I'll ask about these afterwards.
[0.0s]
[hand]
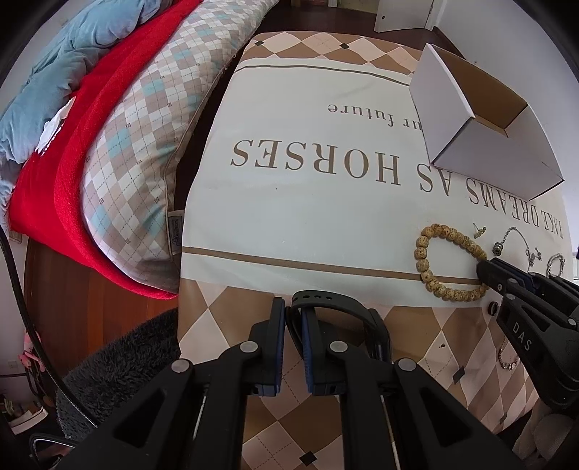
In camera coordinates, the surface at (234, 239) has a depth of 160mm.
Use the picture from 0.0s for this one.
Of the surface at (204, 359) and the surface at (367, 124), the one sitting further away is the surface at (367, 124).
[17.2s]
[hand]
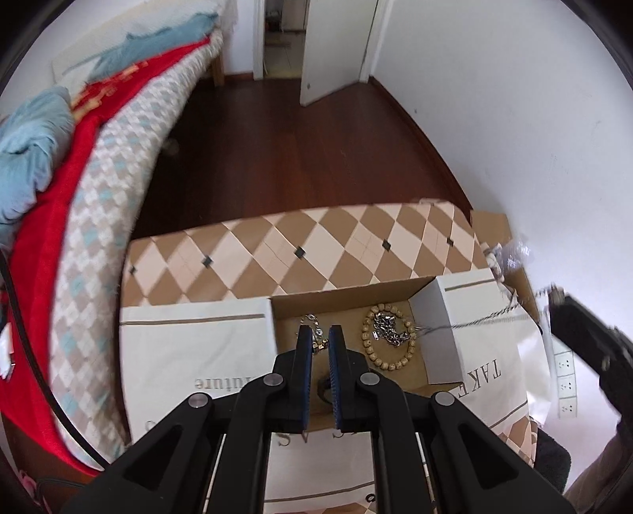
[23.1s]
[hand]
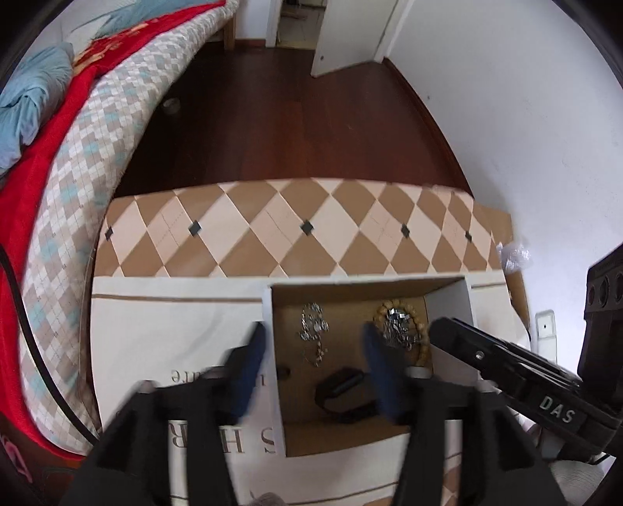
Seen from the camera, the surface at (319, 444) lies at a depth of 137mm.
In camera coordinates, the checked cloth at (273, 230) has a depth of 246mm.
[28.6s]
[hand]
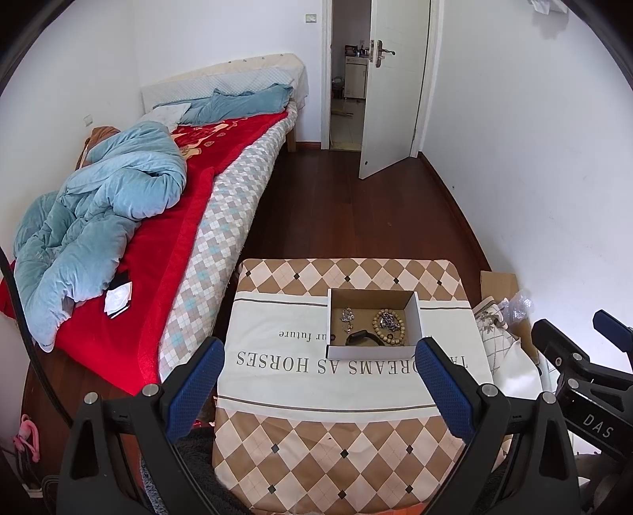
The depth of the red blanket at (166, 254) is 555mm.
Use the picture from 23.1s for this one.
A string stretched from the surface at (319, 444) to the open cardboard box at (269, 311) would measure 105mm.
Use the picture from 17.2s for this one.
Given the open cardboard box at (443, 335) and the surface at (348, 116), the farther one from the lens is the surface at (348, 116).
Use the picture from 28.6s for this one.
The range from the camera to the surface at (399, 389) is 408mm.
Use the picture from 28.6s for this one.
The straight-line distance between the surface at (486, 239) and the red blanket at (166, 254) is 1466mm.
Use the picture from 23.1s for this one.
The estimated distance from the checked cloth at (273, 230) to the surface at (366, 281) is 120mm.
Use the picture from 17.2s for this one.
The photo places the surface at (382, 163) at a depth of 1092mm.
